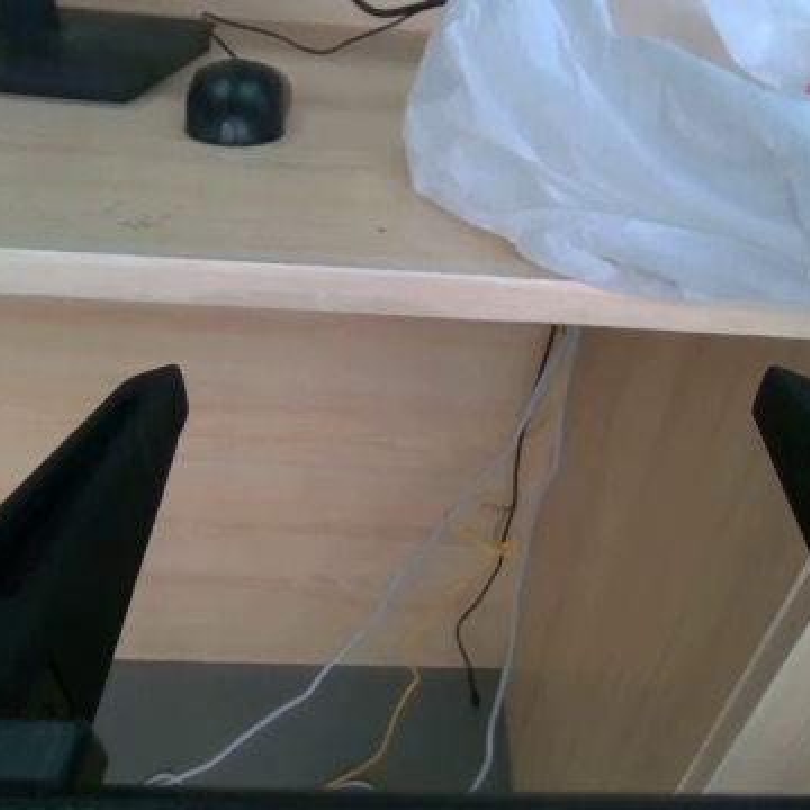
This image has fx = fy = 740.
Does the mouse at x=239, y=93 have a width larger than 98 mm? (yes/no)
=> no
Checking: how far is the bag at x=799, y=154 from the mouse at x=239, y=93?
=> 274 mm
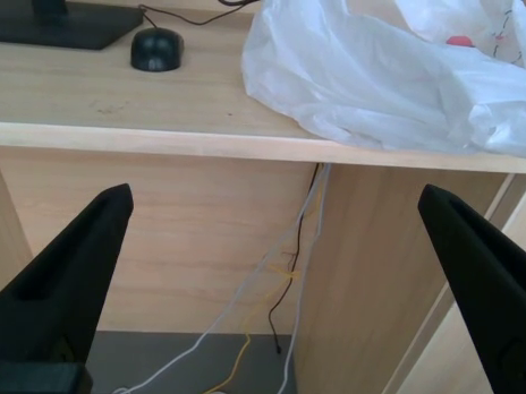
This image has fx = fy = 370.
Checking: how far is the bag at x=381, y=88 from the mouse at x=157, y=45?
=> 234 mm
